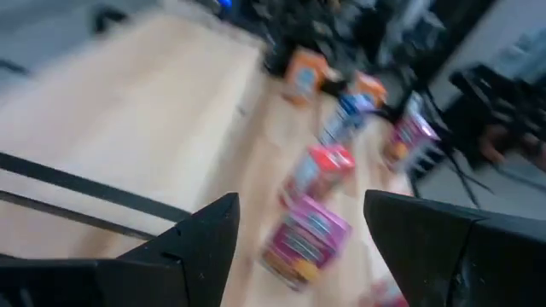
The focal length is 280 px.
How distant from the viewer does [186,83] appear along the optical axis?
335 mm

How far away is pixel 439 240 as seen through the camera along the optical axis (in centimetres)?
6.4

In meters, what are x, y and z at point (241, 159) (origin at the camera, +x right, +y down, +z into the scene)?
(-0.061, 0.005, 0.490)

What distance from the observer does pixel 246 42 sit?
47.4 centimetres

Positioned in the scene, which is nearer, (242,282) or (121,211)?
(121,211)

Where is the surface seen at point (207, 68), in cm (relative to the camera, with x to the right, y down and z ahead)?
(-9.2, -11.9, 37.5)

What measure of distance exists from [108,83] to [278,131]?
349 mm

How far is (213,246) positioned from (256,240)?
335 millimetres

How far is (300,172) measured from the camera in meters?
0.42

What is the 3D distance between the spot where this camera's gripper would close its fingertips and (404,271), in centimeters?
4.3

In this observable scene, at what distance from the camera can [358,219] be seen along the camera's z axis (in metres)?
0.50

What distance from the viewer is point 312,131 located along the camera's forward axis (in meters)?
0.63

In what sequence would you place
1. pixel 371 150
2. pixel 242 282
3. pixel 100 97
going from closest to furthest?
pixel 100 97
pixel 242 282
pixel 371 150

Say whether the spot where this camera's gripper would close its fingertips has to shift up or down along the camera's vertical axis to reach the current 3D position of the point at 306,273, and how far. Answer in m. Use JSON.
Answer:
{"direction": "down", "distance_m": 0.122}

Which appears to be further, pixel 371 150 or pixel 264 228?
pixel 371 150

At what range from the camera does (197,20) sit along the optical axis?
462 mm

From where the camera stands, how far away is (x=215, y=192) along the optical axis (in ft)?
1.39

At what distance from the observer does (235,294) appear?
0.34 metres

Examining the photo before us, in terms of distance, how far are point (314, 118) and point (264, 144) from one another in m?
0.19

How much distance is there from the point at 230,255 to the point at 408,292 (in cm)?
5.5

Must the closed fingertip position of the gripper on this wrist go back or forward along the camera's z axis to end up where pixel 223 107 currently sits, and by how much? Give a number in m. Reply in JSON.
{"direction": "forward", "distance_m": 0.225}

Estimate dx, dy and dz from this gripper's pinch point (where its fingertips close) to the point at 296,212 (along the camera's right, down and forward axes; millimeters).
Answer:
(13, 43, 194)

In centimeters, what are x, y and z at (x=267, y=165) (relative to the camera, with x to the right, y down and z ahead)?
(-1.4, 1.6, 50.4)

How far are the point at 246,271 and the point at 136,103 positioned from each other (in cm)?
24.5

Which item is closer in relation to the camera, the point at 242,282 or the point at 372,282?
the point at 242,282

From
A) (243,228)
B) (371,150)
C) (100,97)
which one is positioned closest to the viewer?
(100,97)

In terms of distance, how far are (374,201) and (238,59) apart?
376 millimetres
